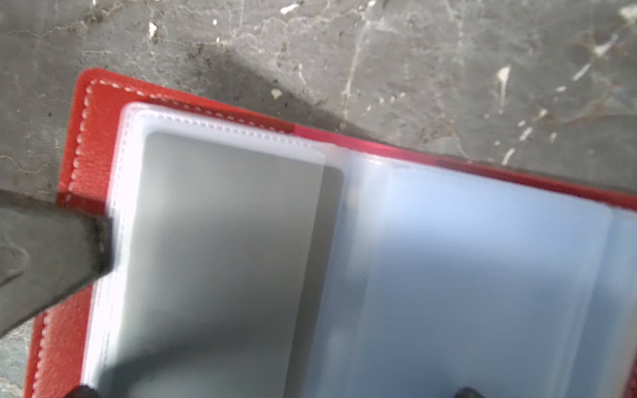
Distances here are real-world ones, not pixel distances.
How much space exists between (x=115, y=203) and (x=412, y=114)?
0.086 m

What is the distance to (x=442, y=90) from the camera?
109 mm

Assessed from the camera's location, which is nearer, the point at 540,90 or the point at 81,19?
the point at 540,90

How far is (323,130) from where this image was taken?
115 millimetres

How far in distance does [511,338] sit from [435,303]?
0.019 metres

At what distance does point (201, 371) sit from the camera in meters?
0.088

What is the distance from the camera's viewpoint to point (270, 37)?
11.9 centimetres

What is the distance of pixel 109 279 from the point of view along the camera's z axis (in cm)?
8.6

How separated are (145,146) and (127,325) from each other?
0.136 feet

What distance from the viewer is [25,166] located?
13.9 cm

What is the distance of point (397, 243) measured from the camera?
0.100 meters

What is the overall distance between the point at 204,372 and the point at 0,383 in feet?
0.423

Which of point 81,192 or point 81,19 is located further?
point 81,19

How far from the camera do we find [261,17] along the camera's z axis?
0.119 m

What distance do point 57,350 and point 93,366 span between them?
1.6 cm

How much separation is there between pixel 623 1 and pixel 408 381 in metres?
0.107

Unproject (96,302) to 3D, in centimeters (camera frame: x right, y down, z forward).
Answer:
(-5.9, 2.5, 8.8)

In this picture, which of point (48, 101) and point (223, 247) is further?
point (48, 101)

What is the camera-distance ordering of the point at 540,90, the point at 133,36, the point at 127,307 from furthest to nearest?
the point at 133,36 > the point at 540,90 > the point at 127,307

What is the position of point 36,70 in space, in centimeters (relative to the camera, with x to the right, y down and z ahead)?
(-12.0, -5.1, 13.8)

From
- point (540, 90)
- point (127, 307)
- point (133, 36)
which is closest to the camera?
point (127, 307)

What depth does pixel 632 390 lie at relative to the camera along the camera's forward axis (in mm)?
94

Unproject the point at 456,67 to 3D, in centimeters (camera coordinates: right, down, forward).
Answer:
(3.9, -3.5, 10.9)
